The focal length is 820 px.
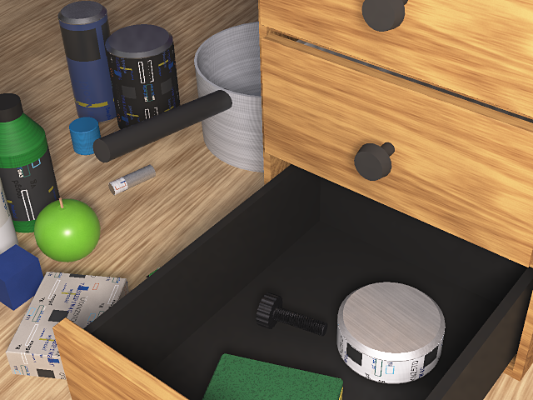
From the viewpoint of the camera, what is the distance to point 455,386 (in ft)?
1.792

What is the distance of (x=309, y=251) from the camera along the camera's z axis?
76.9cm

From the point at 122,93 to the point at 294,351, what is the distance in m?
0.378

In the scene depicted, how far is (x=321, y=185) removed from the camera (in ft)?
2.548

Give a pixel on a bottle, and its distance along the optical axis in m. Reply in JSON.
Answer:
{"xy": [24, 164], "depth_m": 0.769}

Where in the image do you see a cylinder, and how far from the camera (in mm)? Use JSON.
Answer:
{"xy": [84, 135], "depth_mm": 901}

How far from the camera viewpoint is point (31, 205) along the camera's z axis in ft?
2.615

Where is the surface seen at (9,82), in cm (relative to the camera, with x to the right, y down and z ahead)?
(-32.6, -14.9, 104.7)

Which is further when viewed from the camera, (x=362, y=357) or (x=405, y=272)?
(x=405, y=272)

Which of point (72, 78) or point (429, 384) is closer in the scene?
point (429, 384)

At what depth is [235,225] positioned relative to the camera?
0.681 metres

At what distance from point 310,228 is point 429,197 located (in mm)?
209

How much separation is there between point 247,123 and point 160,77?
0.393 ft

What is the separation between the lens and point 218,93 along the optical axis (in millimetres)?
829

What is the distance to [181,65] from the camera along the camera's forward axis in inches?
42.15

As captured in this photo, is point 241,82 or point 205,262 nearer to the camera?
point 205,262

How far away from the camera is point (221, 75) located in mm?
963

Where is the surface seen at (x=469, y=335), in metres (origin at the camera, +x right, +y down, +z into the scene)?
(0.168, 0.112, 0.684)

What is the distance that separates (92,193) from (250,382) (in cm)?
33.2
